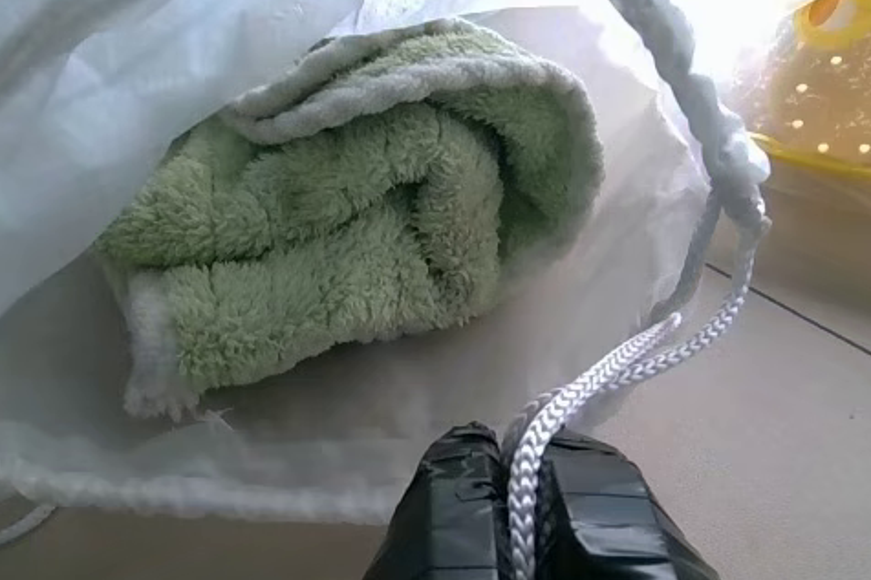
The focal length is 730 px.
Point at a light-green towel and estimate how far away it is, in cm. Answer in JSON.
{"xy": [368, 198], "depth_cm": 15.1}
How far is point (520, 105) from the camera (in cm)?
14.9
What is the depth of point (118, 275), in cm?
15.3
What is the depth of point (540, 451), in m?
0.075
